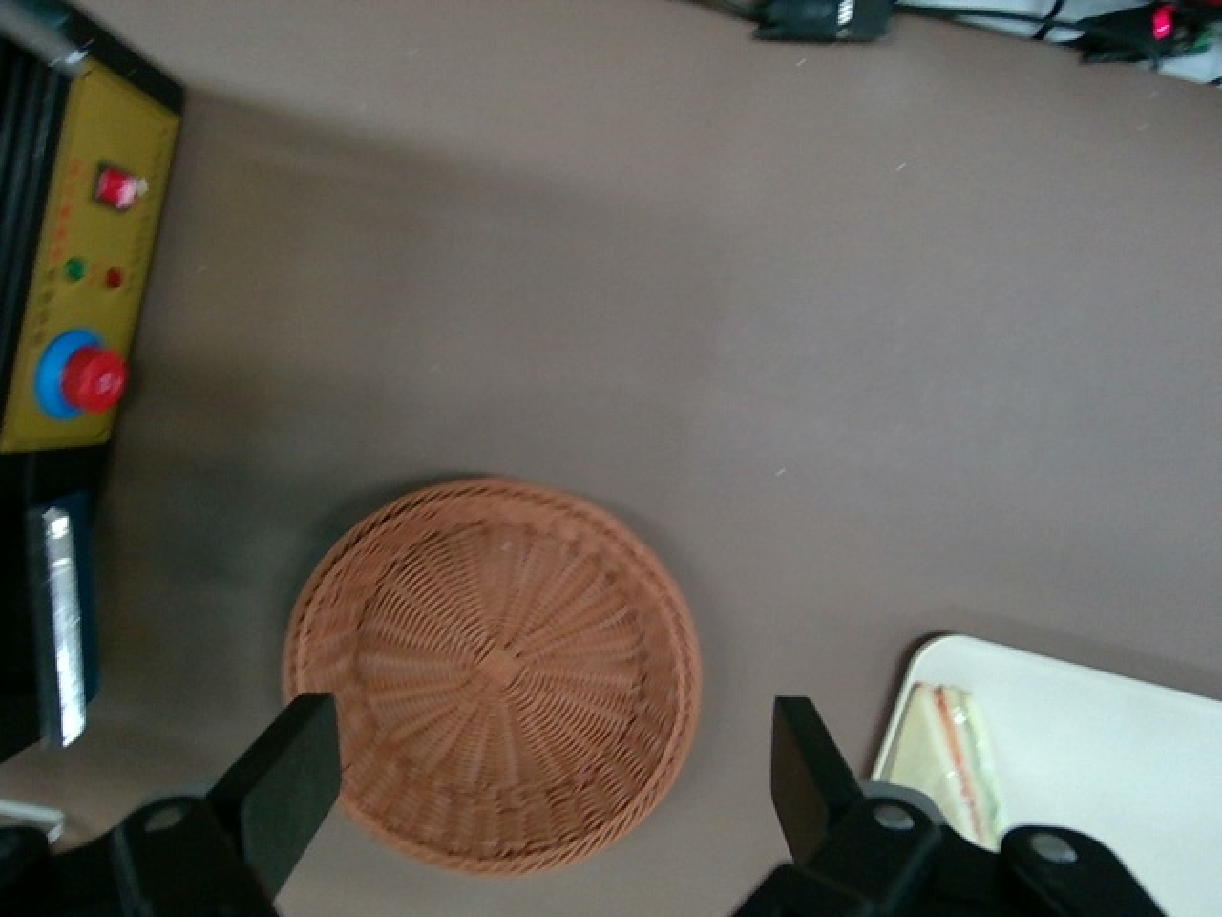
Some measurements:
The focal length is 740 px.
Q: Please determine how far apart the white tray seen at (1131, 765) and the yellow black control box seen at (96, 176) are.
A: 84.4 centimetres or so.
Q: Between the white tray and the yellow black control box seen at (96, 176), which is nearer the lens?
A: The yellow black control box sits closer.
